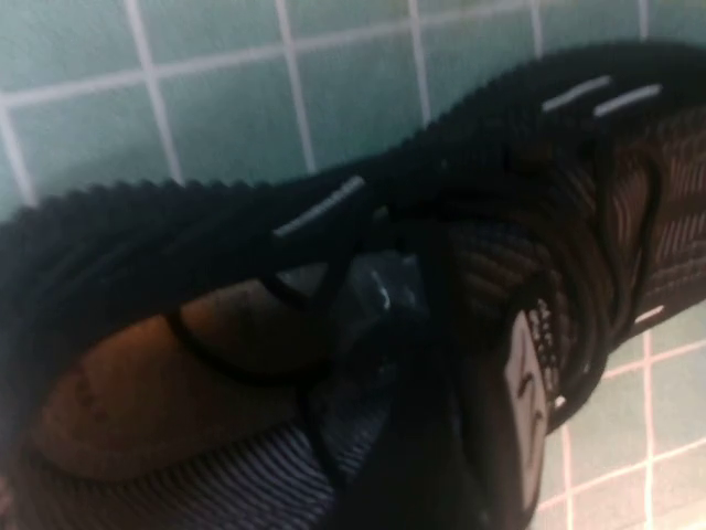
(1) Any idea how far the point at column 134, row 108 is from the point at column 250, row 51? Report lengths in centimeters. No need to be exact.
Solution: 4 centimeters
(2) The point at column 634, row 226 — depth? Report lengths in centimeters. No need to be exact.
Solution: 18 centimeters
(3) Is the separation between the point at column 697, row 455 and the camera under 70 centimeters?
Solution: Yes
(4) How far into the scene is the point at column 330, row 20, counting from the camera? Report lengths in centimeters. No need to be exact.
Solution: 20 centimeters
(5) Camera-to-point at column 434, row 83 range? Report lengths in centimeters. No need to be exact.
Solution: 21 centimeters
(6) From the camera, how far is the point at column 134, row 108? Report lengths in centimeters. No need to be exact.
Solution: 19 centimeters
